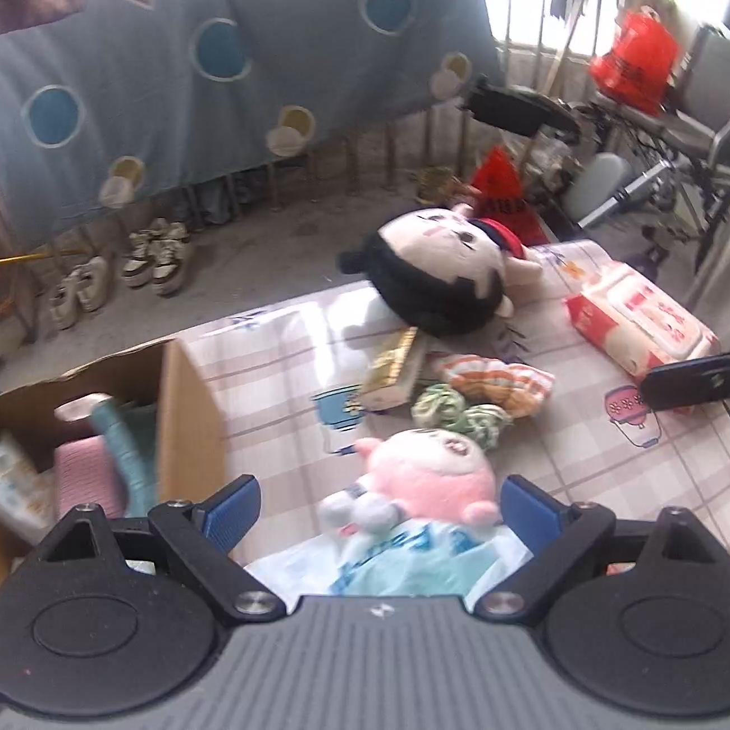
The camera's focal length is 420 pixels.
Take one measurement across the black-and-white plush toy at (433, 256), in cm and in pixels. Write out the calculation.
Actual span: about 15.6 cm
Opposite edges: (389, 222), (508, 316)
Span in pixels = sqrt((508 - 389)^2 + (316 - 222)^2) = 152 px
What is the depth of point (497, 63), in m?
1.111
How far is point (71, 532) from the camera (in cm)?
7.3
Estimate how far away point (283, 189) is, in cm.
137.0
